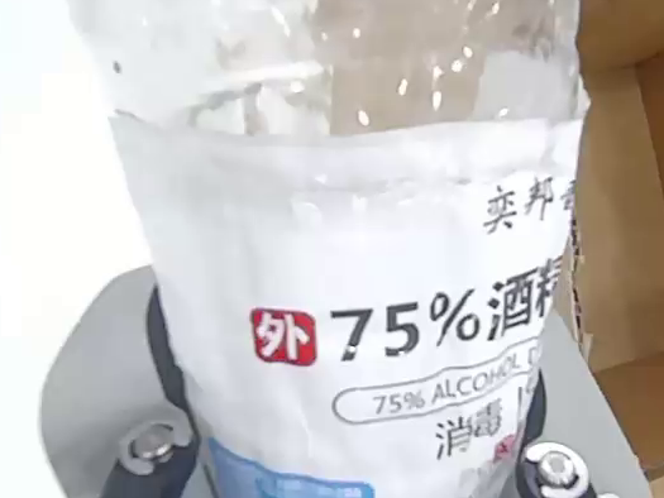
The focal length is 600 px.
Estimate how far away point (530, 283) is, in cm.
7.7
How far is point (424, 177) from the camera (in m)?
0.063
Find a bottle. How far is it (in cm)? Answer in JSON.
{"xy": [337, 180], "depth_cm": 6.2}
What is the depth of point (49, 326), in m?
0.355
